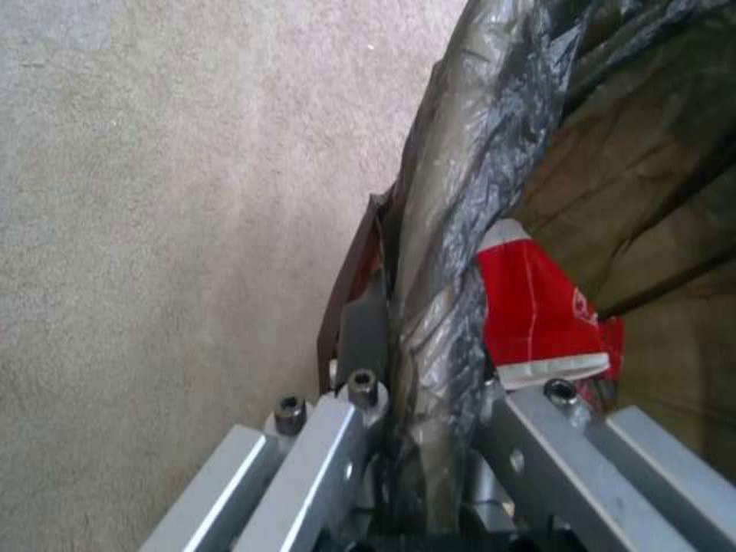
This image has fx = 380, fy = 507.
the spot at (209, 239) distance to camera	31 cm.
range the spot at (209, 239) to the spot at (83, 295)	9 cm.
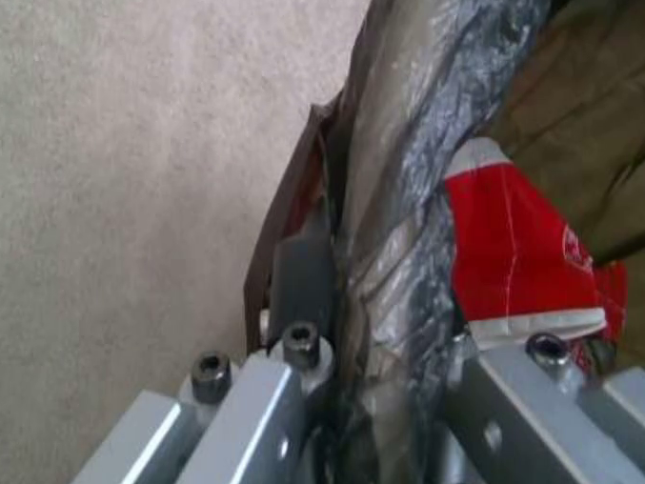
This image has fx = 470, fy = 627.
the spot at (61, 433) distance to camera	30 cm.
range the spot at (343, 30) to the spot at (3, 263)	33 cm.
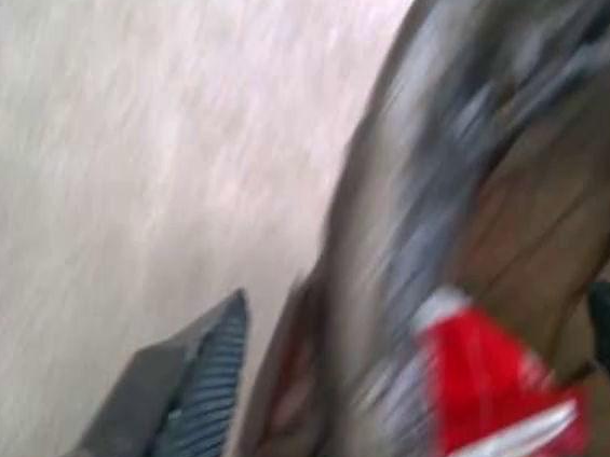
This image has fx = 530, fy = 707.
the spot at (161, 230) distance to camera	37 cm.
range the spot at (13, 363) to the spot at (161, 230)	11 cm.
